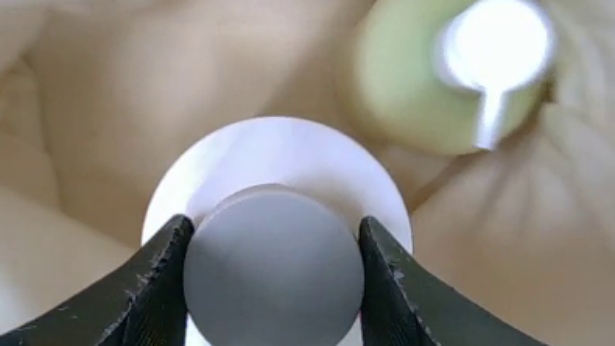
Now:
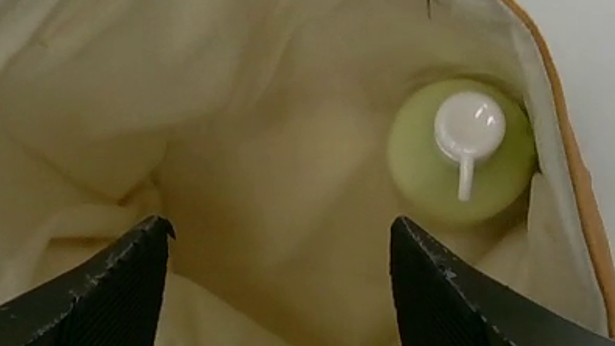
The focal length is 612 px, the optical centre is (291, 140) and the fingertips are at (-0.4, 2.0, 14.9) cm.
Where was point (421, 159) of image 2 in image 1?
[413, 81]
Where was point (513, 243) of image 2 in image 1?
[492, 169]
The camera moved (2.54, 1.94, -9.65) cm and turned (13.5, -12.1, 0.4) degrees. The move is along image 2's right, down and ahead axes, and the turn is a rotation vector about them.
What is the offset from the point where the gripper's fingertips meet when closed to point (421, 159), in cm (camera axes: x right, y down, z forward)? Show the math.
Same point in image 1: (413, 81)
Lens distortion: small
With the camera's turn undone = (413, 81) rotated by (-13.5, 12.1, -0.4) degrees = (557, 226)
Disparity in x = 557 - 421 = 136 px
Pixels from centre = 557 - 291 = 266 px
Depth = (focal length * move right - pixels from centre * move ahead) / disparity = (612 * 2.54 - 266 * (-9.65)) / 136 = (1554.48 - (-2566.9)) / 136 = 4121.38 / 136 = 30.3 cm
Right of the camera = (x - centre x) * depth / focal length = (421 - 291) * 30.3 / 612 = 6.4 cm
Down from the camera = (y - centre y) * depth / focal length = (159 - 140) * 30.3 / 612 = 0.9 cm
Offset = (right, down, depth) - fingertips = (6.4, 0.9, 30.3) - (-0.4, 2.0, 14.9) = (6.8, -1.1, 15.4) cm
Is that point where the fingertips would close? no
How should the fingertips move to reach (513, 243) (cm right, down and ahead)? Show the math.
Same point in image 1: (492, 169)
Lens distortion: small
With the camera's turn undone = (492, 169) rotated by (-13.5, 12.1, -0.4) degrees = (662, 327)
Disparity in x = 662 - 513 = 149 px
Pixels from centre = 662 - 291 = 371 px
Depth = (focal length * move right - pixels from centre * move ahead) / disparity = (612 * 2.54 - 371 * (-9.65)) / 149 = (1554.48 - (-3580.15)) / 149 = 5134.63 / 149 = 34.5 cm
Right of the camera = (x - centre x) * depth / focal length = (513 - 291) * 34.5 / 612 = 12.5 cm
Down from the camera = (y - centre y) * depth / focal length = (243 - 140) * 34.5 / 612 = 5.8 cm
Offset = (right, down, depth) - fingertips = (12.5, 5.8, 34.5) - (-0.4, 2.0, 14.9) = (12.9, 3.8, 19.6) cm
Is that point where the fingertips would close? no
